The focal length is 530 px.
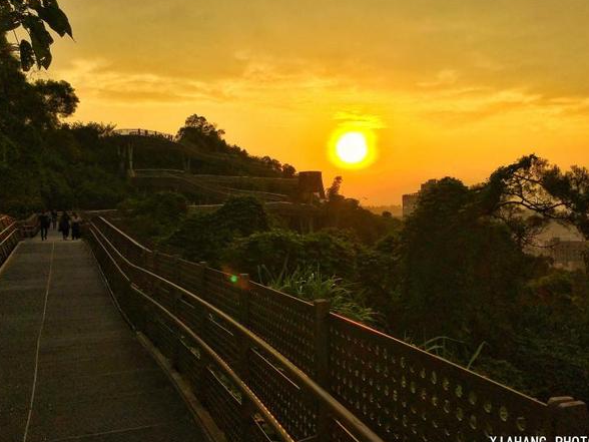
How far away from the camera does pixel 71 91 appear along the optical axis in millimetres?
61177

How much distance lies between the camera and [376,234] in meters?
60.3

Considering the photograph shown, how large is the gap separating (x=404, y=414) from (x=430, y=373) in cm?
36

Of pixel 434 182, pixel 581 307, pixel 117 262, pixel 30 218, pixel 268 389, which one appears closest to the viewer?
pixel 268 389

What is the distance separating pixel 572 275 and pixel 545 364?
18.0 m

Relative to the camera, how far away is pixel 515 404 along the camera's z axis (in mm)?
1756

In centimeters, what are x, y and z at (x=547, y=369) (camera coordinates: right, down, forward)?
(721, 423, 1514)

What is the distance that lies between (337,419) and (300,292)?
6.59 meters

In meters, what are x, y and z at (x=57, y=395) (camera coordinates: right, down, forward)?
(-2.81, 2.06, 6.32)

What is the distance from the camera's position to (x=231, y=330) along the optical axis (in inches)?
195

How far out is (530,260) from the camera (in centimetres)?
2030

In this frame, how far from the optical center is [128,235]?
466 inches

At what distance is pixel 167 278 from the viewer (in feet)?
25.3

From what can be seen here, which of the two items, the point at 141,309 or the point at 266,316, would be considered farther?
the point at 141,309

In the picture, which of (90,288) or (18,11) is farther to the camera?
(90,288)

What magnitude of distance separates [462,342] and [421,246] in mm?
4140

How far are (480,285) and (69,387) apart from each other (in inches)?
512

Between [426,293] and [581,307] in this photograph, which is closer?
[426,293]

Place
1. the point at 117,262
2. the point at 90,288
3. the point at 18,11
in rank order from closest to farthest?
the point at 18,11, the point at 117,262, the point at 90,288

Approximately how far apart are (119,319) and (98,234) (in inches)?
388

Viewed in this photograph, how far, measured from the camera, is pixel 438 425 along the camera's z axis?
7.23 feet

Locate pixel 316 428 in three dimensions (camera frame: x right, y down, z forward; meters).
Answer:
(0.13, 1.28, 3.30)

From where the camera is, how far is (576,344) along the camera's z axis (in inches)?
706
